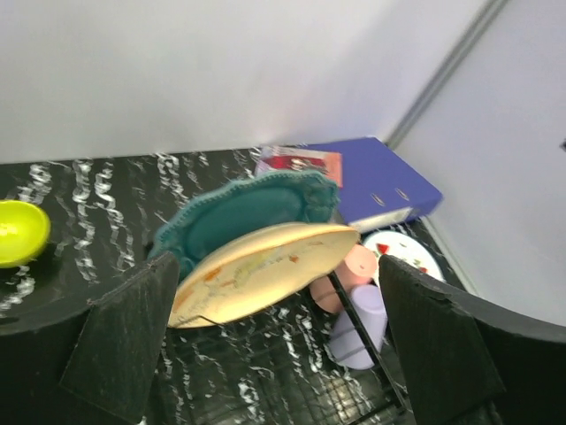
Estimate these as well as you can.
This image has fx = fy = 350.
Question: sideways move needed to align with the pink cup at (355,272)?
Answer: 11.3 centimeters right

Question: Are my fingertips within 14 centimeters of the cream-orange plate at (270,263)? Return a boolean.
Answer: false

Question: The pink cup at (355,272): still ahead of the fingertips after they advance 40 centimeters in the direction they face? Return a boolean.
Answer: false

